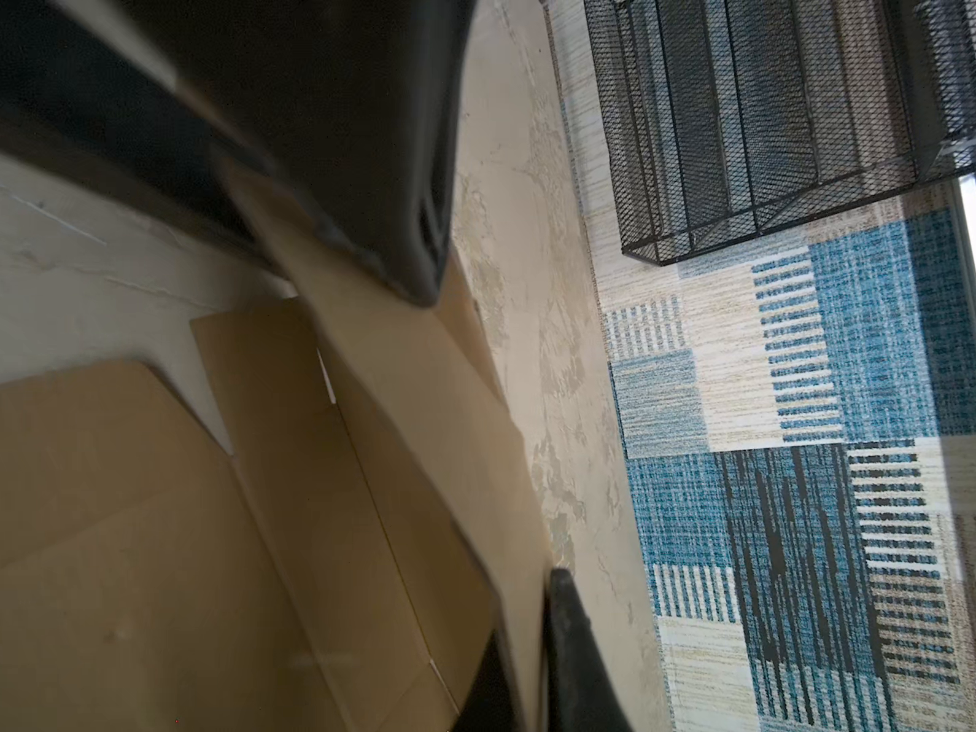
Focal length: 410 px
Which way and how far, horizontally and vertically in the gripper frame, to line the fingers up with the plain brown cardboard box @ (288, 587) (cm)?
11.3 cm to the left; 7.5 cm down
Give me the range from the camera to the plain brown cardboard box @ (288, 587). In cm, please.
18.2 cm
